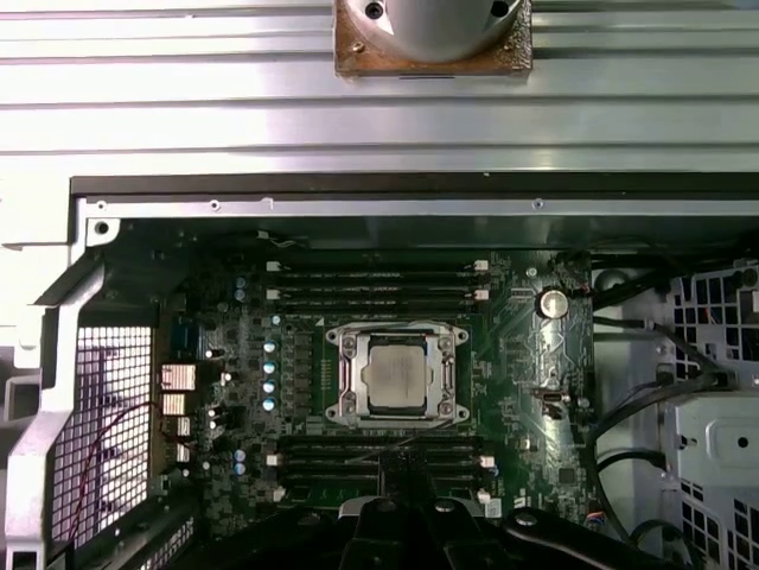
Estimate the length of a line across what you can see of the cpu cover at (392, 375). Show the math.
True size ~ 8.3 cm
Endpoints: (338, 375), (454, 375)
Apparent size = 454 - 338 = 116 px
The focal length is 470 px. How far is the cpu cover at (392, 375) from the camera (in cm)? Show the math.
Depth = focal length * true size / apparent size = 470 * 8.3 / 116 = 33.6 cm
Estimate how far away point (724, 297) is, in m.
0.294
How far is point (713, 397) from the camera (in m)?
0.257
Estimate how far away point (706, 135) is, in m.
0.371
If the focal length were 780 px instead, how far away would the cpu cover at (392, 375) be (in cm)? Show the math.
Depth = focal length * true size / apparent size = 780 * 8.3 / 116 = 55.8 cm
